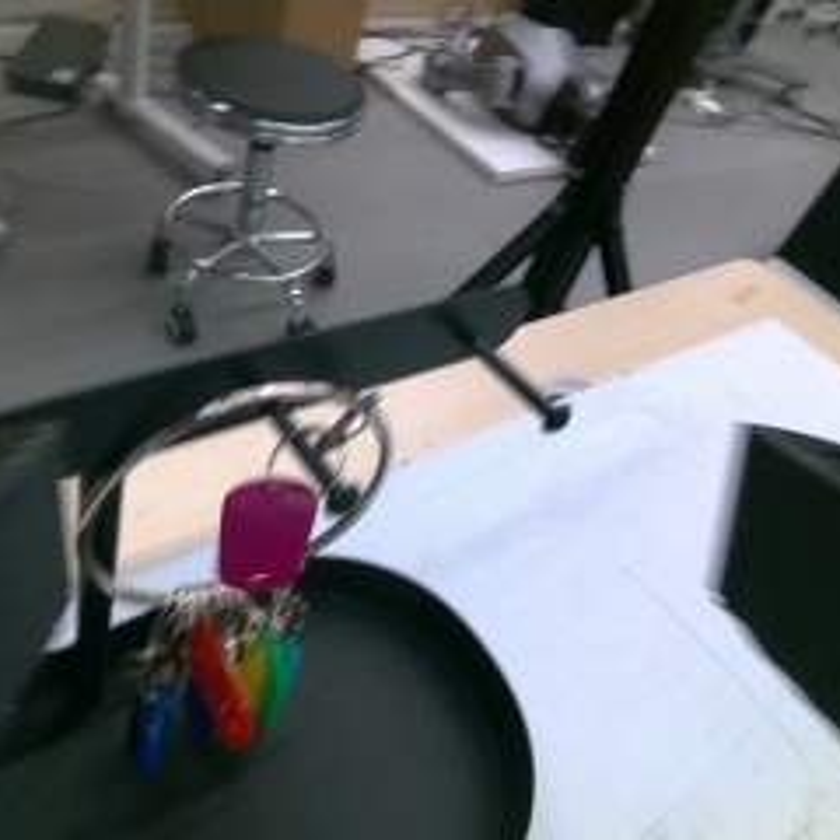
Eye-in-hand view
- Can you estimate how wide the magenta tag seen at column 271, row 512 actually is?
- 1.9cm
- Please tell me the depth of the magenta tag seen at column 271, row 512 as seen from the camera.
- 16.7cm
